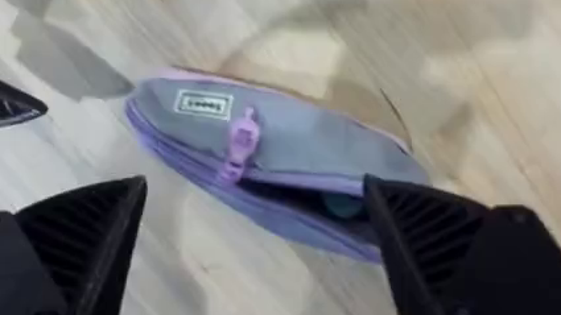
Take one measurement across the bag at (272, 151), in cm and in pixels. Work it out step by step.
Actual span ≈ 9.1 cm
Edges: (245, 213), (296, 97)
Apparent span = √((296 − 245)² + (213 − 97)²) = 127 px
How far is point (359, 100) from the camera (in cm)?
37.1
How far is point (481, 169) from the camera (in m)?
0.37
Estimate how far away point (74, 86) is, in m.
0.40
